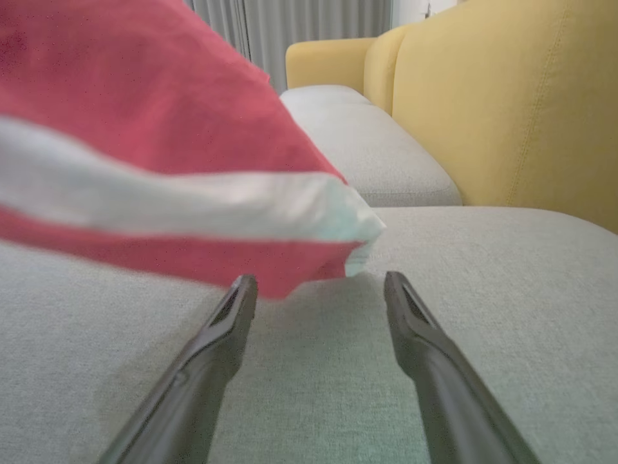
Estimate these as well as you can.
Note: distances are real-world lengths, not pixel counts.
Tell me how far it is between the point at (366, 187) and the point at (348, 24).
132.9 in

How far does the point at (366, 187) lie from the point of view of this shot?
23.1 in

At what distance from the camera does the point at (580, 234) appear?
13.6 in

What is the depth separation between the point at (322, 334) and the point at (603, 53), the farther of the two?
8.2 in

